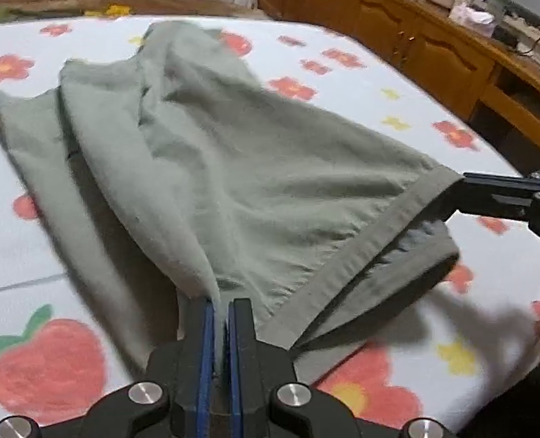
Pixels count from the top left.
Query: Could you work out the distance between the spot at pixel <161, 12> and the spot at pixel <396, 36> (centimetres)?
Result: ~86.4 cm
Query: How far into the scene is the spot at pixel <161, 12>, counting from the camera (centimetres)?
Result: Roughly 120.5 cm from the viewpoint.
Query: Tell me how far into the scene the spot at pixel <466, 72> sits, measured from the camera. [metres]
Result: Somewhere near 1.262 m.
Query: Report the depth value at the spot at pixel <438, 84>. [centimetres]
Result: Estimated at 136.2 cm.
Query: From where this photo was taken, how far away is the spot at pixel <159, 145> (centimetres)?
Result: That's 20.9 cm.
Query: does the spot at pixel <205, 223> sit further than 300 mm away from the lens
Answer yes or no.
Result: No.
